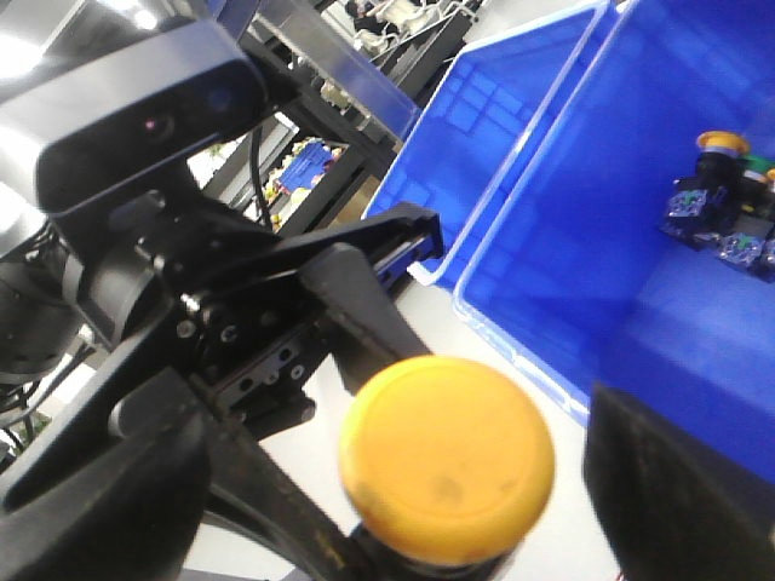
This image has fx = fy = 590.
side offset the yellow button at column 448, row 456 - right by 0.8 centimeters
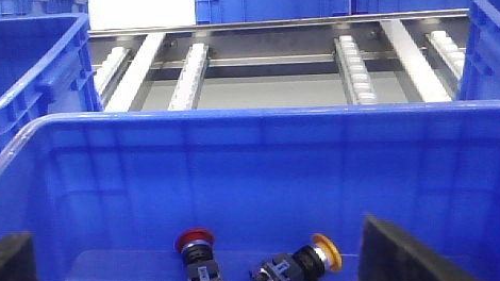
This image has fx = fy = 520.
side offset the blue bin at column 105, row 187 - left by 8.4 centimeters
